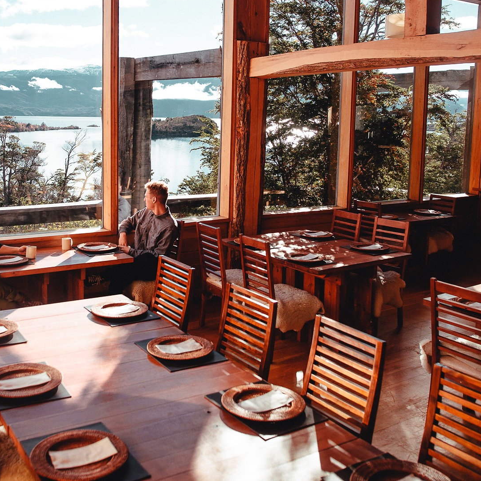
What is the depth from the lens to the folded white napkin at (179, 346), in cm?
266.0
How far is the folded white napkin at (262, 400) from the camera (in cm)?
214.3
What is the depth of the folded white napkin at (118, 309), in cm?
319.7
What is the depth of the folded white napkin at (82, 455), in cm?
180.5
